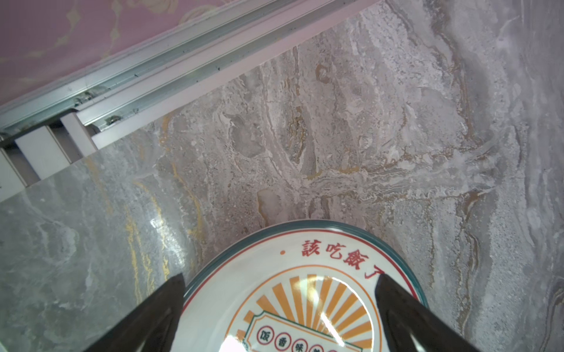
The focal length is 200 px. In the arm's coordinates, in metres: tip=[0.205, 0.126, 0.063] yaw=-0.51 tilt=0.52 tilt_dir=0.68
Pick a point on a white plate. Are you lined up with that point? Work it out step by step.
White plate: at (283, 295)
Spot straight below the gripper: (266, 256)
Error right in the picture ≈ 0.014 m
Error up in the picture ≈ -0.031 m
Picture right, in the arm's axes = (cos(yaw), sin(yaw)) = (cos(-0.51), sin(-0.51)) = (0.873, -0.488)
Picture up, in the arm's axes = (-sin(yaw), cos(yaw)) = (0.488, 0.873)
Move = error right × picture right + error up × picture up = 0.014 × (0.873, -0.488) + (-0.031) × (0.488, 0.873) = (-0.003, -0.034) m
New position = tip + move = (0.205, 0.126) + (-0.003, -0.034) = (0.202, 0.092) m
Length of the move = √((-0.003)² + (-0.034)²) = 0.034 m
Lined up (within 0.02 m)? 0.034 ≥ 0.02, so no
